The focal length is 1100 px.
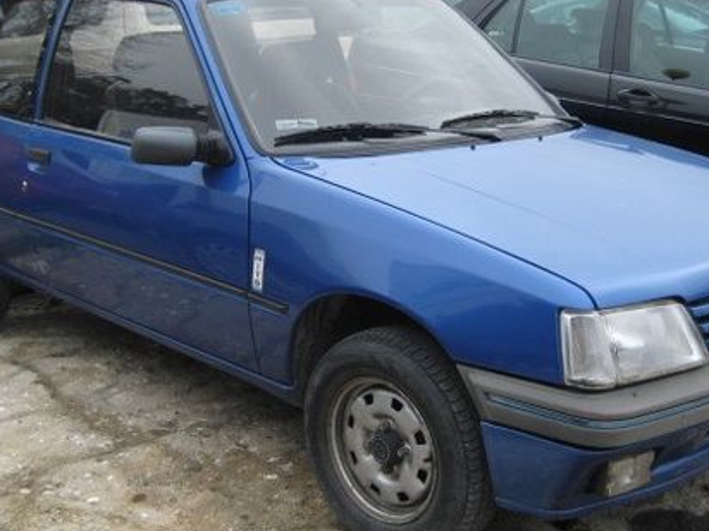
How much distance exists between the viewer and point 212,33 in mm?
3825

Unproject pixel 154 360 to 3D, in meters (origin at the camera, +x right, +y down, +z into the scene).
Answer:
(-0.90, 0.43, 5.00)

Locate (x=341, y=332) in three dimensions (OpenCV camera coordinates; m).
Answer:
(-0.04, 0.21, 3.49)

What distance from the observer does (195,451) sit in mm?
4095

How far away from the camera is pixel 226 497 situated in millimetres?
3741

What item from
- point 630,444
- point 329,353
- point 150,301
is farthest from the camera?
point 150,301

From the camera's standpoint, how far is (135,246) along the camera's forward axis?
13.2ft

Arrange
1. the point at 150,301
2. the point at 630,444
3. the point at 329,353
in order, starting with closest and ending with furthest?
the point at 630,444
the point at 329,353
the point at 150,301

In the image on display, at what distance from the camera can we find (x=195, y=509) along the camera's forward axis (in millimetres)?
3652

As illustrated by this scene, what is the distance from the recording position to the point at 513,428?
9.34ft

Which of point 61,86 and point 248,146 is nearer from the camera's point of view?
point 248,146

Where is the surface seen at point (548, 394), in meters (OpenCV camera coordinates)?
(0.49, 0.33, 2.77)

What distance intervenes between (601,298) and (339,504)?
3.74 feet

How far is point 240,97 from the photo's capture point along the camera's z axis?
3695 millimetres

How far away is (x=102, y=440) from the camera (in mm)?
4177

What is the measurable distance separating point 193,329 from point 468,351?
133 centimetres

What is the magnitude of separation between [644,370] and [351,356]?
2.81ft

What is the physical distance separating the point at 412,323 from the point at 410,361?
0.57ft

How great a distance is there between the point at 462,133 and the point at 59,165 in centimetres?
163

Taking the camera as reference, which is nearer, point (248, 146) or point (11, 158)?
point (248, 146)

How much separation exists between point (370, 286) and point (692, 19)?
3.72m

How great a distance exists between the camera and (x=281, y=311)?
137 inches

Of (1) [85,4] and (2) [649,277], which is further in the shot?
(1) [85,4]
